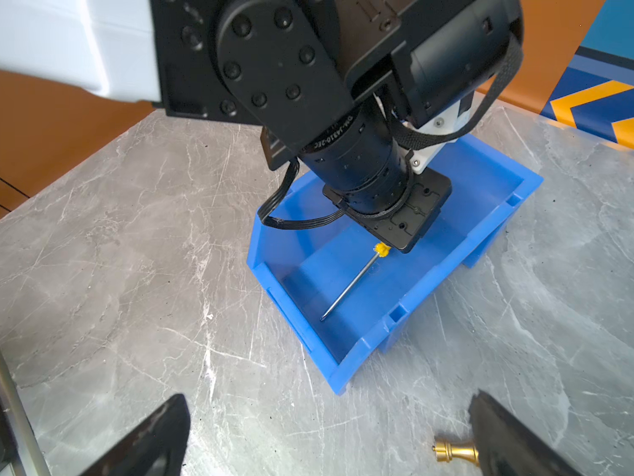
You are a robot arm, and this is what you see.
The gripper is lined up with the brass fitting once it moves 0.10 metres right and 0.16 metres down.
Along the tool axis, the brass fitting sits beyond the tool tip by 0.08 metres.
